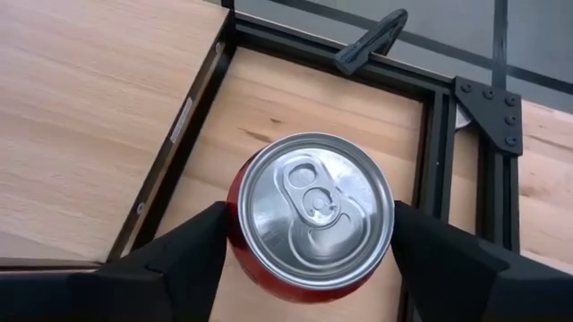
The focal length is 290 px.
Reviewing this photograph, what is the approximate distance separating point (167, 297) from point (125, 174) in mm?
136

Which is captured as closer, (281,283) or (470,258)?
(470,258)

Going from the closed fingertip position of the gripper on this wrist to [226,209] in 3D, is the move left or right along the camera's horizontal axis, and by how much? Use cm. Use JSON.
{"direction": "left", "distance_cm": 3.1}

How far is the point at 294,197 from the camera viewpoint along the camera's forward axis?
0.10 meters

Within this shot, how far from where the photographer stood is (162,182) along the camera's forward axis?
0.21m

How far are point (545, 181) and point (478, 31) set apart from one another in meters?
1.46

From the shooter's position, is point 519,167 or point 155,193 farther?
point 519,167

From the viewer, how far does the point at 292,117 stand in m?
0.25

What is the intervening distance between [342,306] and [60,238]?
7.10 inches

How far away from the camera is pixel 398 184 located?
24.2 cm

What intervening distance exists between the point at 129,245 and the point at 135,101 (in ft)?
0.31

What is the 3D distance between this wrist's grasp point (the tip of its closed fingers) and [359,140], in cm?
15.8

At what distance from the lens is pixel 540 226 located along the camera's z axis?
0.23 m

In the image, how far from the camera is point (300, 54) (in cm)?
26.9

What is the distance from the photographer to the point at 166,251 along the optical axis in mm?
68

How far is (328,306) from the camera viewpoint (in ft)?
0.67

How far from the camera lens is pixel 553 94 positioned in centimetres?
127.0

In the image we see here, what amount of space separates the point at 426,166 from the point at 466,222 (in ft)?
0.18

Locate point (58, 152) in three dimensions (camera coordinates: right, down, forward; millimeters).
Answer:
(-137, -6, 176)

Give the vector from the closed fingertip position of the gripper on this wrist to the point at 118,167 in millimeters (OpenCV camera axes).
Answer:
(-111, -15, 68)

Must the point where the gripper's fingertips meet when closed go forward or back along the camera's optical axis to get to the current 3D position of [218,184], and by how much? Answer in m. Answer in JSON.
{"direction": "forward", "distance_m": 0.117}

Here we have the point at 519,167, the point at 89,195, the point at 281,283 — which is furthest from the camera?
the point at 519,167

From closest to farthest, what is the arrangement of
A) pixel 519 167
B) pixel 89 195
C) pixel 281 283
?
1. pixel 281 283
2. pixel 89 195
3. pixel 519 167

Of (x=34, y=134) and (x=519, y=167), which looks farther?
(x=519, y=167)

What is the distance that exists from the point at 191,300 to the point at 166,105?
0.500 ft

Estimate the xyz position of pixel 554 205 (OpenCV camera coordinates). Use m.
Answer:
(0.223, 0.036, 0.239)

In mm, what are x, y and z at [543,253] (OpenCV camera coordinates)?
(200, 71, 223)
